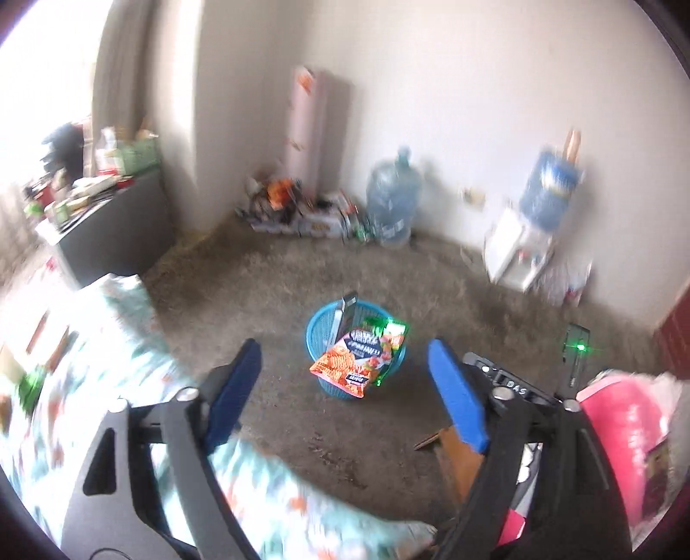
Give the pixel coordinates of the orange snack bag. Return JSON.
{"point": [349, 366]}
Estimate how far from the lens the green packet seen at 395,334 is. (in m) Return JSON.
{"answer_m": 0.66}
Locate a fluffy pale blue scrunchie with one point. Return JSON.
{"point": null}
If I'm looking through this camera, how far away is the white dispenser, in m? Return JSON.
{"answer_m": 1.05}
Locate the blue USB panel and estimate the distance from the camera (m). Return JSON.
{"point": null, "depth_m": null}
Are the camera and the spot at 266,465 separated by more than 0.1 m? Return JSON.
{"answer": true}
